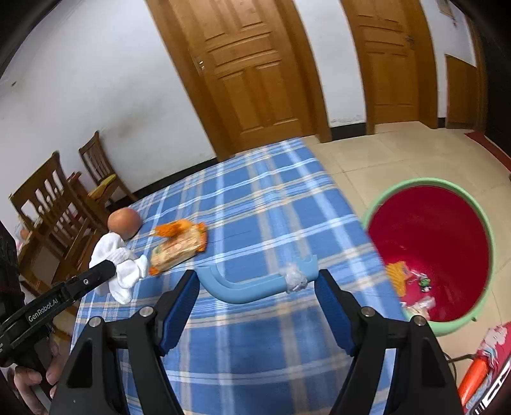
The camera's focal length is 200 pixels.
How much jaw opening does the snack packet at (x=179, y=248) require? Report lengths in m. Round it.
0.06m
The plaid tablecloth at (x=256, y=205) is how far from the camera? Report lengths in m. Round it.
0.30m
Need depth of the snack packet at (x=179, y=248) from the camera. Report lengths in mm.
260mm
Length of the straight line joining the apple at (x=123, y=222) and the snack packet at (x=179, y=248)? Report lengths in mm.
184mm
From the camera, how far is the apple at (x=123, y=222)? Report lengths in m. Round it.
0.34m
